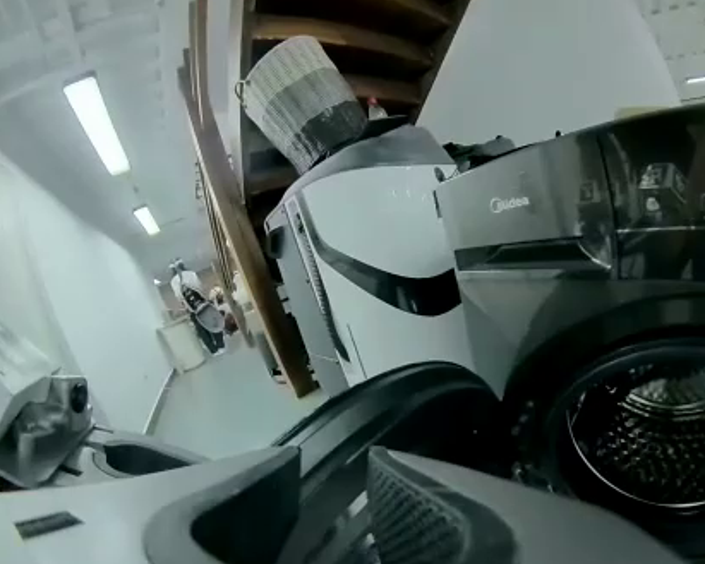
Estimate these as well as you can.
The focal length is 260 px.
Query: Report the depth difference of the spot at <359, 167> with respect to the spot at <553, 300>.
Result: The spot at <359, 167> is farther by 38.8 cm.
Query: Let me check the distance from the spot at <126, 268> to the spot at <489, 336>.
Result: Estimated: 485.1 cm.
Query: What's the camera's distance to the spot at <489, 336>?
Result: The camera is 34.0 cm from the spot at <489, 336>.
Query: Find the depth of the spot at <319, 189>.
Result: Somewhere near 70.1 cm.
